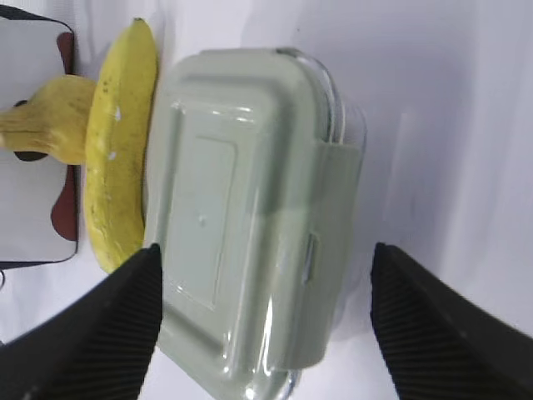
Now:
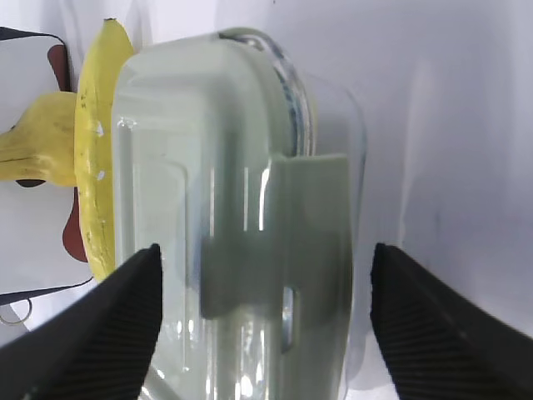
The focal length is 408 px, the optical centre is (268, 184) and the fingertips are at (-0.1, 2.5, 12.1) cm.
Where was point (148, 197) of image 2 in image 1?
[195, 165]
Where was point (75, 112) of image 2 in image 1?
[94, 96]
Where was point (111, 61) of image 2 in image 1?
[137, 55]
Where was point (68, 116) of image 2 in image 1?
[83, 98]
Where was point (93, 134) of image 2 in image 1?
[111, 117]
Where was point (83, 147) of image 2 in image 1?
[99, 128]
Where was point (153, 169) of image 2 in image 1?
[204, 143]
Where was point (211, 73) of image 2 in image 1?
[271, 77]
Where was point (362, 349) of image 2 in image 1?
[343, 309]
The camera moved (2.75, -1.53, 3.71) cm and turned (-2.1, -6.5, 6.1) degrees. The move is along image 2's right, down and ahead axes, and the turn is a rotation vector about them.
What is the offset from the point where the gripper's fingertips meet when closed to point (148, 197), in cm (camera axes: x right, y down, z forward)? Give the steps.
Same point in image 1: (195, 165)
Lens distortion: small
With the camera's turn undone = (195, 165) rotated by (2.1, 6.5, -6.1) degrees = (239, 156)
Disparity in x = 239 − 148 = 91 px
Pixels from centre = 239 − 268 = -29 px
Depth = (focal length × move right − pixels from centre × move ahead) ÷ disparity = (408 × 2.75 − (-29) × 3.71) ÷ 91 = (1122 − (-107.59)) ÷ 91 = 1229.59 ÷ 91 = 13.5 cm
Right of the camera = (x − centre x) × depth ÷ focal length = (148 − 268) × 13.5 ÷ 408 = -4.0 cm
Down from the camera = (y − centre y) × depth ÷ focal length = (197 − 184) × 13.5 ÷ 408 = 0.4 cm
From the fingertips = (right, down, depth) − fingertips = (-4.0, 0.4, 13.5) − (-0.1, 2.5, 12.1) = (-3.9, -2.1, 1.4) cm
Between the fingers? no
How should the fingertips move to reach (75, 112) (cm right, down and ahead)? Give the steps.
Same point in image 1: (94, 96)
Lens distortion: small
With the camera's turn undone = (94, 96) rotated by (2.1, 6.5, -6.1) degrees = (137, 100)
Disparity in x = 137 − 75 = 62 px
Pixels from centre = 137 − 268 = -131 px
Depth = (focal length × move right − pixels from centre × move ahead) ÷ disparity = (408 × 2.75 − (-131) × 3.71) ÷ 62 = (1122 − (-486.01)) ÷ 62 = 1608.01 ÷ 62 = 25.9 cm
Right of the camera = (x − centre x) × depth ÷ focal length = (75 − 268) × 25.9 ÷ 408 = -12.3 cm
Down from the camera = (y − centre y) × depth ÷ focal length = (112 − 184) × 25.9 ÷ 408 = -4.6 cm
From the fingertips = (right, down, depth) − fingertips = (-12.3, -4.6, 25.9) − (-0.1, 2.5, 12.1) = (-12.2, -7.1, 13.8) cm
Between the fingers? no
